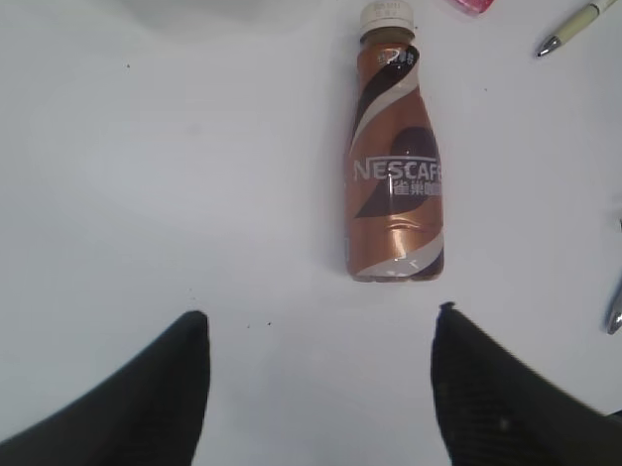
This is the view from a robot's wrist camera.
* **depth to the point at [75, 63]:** 28.8 cm
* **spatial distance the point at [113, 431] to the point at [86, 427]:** 0.4 cm
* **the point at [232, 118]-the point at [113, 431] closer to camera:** the point at [113, 431]
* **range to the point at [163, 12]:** 29.6 cm
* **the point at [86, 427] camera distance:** 7.2 cm
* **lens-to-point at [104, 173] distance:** 29.1 cm
